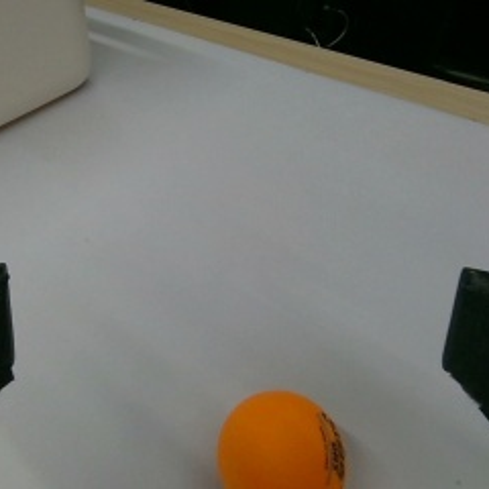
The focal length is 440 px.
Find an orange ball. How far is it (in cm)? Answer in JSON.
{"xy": [280, 453], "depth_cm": 12.9}
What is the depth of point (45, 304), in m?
0.210
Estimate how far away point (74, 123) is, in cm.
32.1
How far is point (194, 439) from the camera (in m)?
0.165
